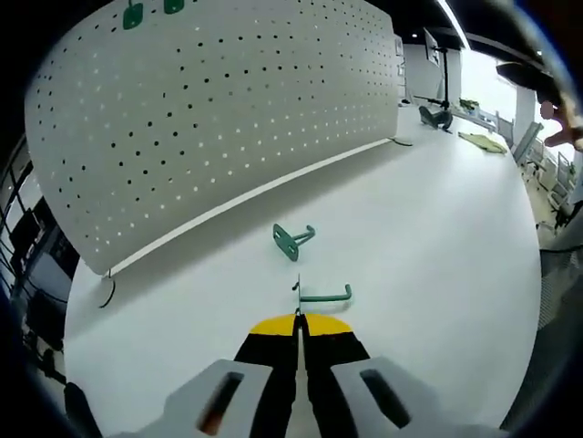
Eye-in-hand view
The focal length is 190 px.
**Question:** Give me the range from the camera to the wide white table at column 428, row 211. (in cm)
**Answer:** Approximately 21.2 cm.

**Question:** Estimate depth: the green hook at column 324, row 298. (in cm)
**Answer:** Approximately 14.1 cm.

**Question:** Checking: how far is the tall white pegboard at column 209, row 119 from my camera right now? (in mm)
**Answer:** Approximately 190 mm.

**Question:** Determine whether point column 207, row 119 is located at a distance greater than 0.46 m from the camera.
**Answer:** No.

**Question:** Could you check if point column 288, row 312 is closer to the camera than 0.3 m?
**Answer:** Yes.

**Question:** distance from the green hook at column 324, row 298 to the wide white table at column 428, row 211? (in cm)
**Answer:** Approximately 18.5 cm.

